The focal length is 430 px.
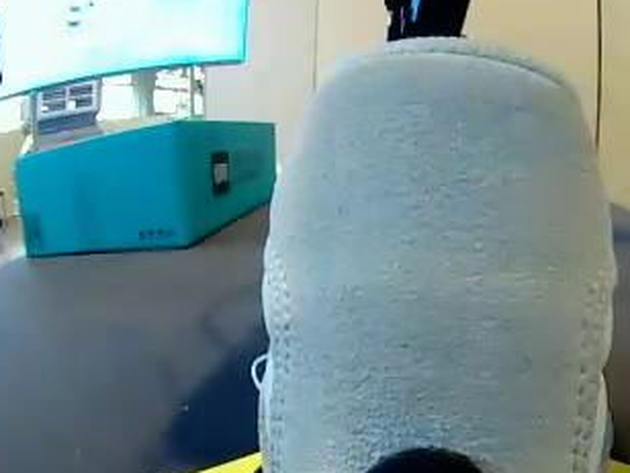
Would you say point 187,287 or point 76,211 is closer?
point 187,287

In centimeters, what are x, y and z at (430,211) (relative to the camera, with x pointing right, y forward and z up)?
(2.0, 7.4, 0.4)

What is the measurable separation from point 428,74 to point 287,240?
0.138ft

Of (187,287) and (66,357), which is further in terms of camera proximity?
(187,287)

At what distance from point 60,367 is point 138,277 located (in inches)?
6.63

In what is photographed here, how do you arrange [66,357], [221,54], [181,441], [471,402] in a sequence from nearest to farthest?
[471,402]
[181,441]
[66,357]
[221,54]

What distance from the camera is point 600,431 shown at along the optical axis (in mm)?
65

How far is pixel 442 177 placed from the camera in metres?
0.074

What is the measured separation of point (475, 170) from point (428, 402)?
42 millimetres

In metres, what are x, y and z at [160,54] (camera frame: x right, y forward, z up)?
(-0.605, 1.444, 0.673)

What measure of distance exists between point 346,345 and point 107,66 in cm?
164.0

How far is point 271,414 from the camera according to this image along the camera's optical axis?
0.081 metres

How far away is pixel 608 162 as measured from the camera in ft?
6.118

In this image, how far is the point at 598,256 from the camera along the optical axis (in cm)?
7.0

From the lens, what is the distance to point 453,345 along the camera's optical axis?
0.069 metres

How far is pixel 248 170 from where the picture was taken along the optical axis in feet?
2.155

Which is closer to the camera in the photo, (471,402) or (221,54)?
(471,402)

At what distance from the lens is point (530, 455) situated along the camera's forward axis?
0.062 meters

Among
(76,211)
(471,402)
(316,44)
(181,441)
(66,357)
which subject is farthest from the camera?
(316,44)

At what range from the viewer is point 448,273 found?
0.233 feet

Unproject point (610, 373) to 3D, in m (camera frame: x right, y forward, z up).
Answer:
(0.143, 0.168, -0.066)

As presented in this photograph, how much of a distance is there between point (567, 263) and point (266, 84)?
8.967 ft

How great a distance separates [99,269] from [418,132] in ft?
1.457
